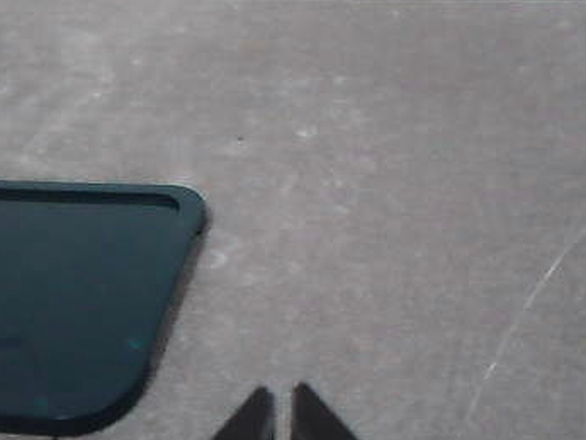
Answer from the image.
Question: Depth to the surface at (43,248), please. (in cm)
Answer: 36.2 centimeters

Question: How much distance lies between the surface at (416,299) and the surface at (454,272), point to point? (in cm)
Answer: 2.8 centimeters

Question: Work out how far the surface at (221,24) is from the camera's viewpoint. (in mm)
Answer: 639 millimeters

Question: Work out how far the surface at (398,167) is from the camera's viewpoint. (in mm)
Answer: 430 millimeters

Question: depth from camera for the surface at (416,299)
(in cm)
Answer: 33.1 centimeters

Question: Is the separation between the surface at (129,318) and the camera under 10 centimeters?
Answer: no

